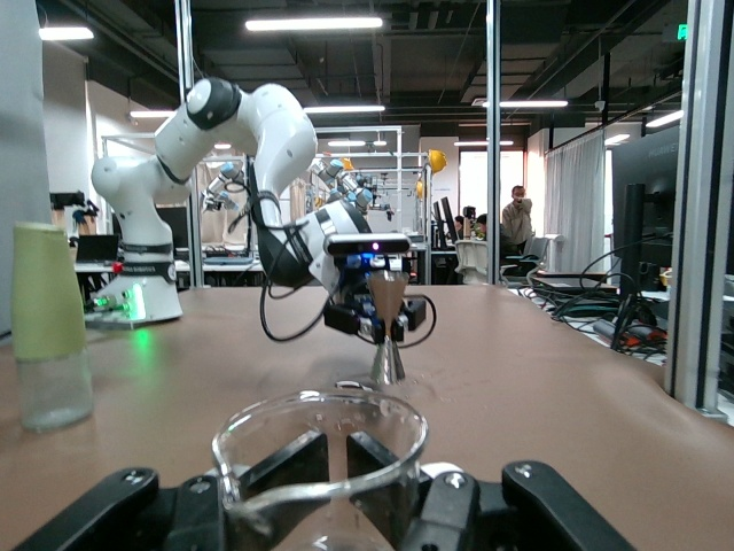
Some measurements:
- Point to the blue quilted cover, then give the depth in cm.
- I can't tell, because I don't see any blue quilted cover.
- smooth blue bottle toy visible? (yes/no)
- no
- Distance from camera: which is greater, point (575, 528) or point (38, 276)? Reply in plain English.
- Point (38, 276), it's more distant.
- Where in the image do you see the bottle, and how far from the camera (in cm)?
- (48, 326), 49cm
